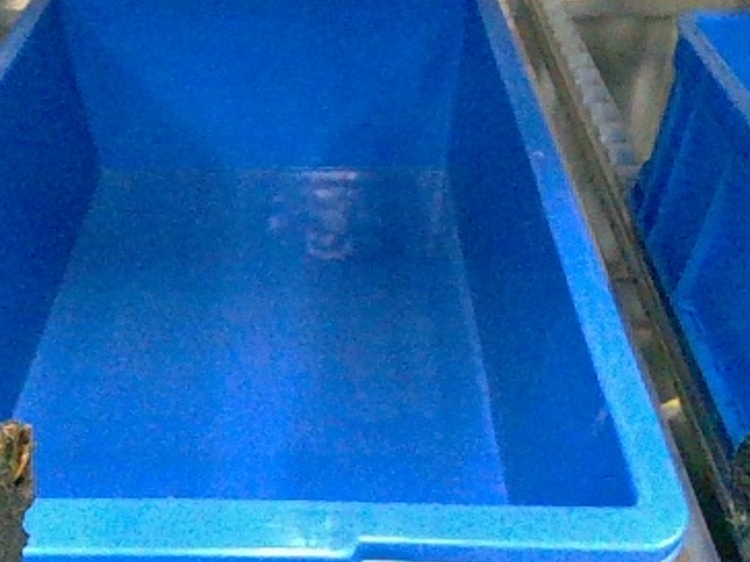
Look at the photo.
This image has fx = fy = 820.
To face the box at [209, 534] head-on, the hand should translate 4.3 cm to the left and 14.8 cm down.
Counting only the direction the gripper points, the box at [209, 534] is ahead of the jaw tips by 12.0 cm.
